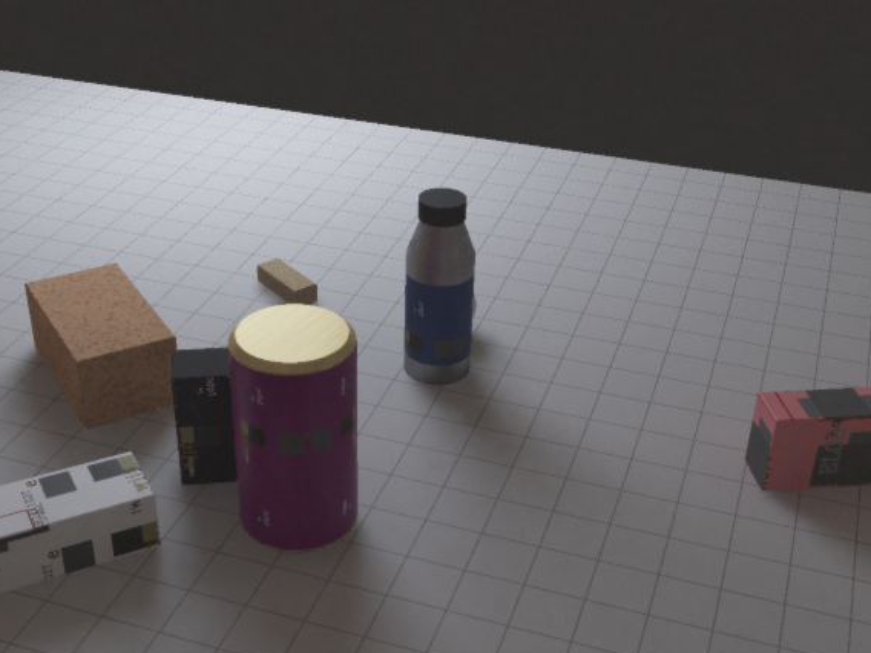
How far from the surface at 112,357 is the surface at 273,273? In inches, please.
about 8 in

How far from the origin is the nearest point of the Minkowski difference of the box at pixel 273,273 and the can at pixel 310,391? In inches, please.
about 8 in

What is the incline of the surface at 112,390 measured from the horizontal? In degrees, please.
about 90°

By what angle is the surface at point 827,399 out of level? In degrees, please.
about 0°

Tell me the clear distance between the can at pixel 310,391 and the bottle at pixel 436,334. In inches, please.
about 5 in

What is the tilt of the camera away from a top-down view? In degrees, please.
about 60°

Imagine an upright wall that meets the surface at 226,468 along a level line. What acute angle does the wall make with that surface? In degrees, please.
about 0°

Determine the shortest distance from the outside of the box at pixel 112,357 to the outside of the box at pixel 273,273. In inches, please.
about 4 in

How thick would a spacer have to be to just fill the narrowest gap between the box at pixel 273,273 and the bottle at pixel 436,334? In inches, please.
about 4 in

